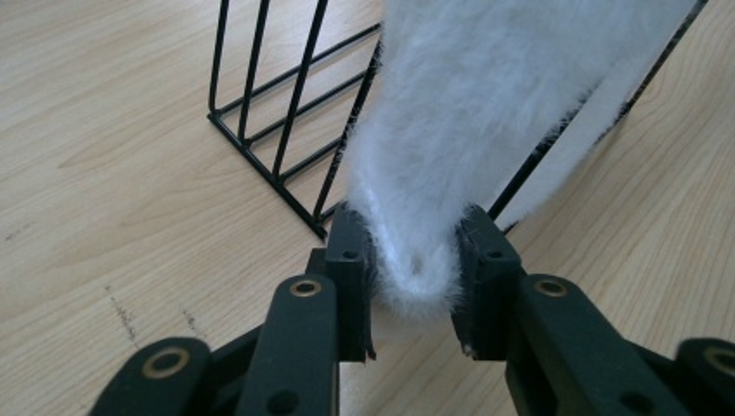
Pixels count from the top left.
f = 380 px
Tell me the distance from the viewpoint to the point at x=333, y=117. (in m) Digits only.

0.219

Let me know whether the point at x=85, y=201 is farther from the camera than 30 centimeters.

no

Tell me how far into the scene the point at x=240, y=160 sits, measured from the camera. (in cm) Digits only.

20.0

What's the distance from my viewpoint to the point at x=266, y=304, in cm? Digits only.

16.1

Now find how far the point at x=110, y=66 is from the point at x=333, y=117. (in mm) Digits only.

149

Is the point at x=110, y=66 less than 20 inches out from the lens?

yes

